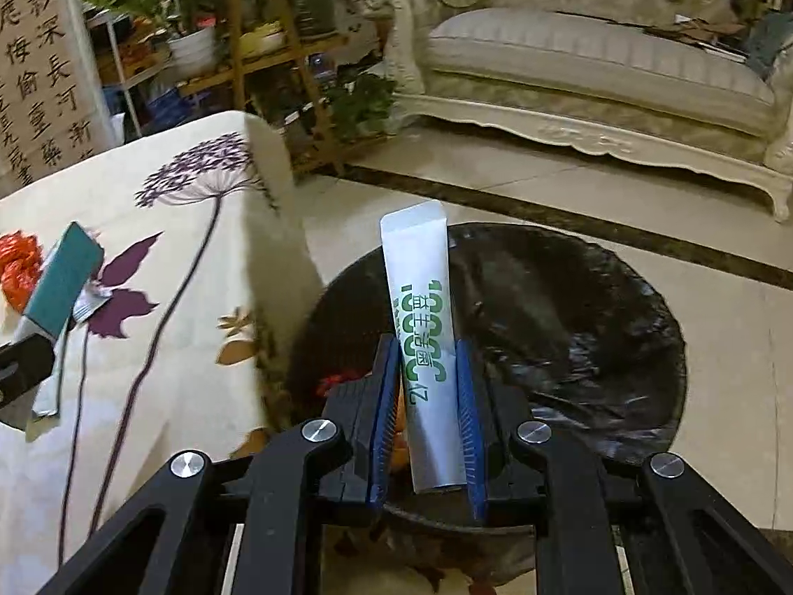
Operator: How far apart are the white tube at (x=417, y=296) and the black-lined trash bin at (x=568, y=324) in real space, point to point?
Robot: Close to 278 mm.
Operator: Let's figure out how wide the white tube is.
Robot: Roughly 15 mm.
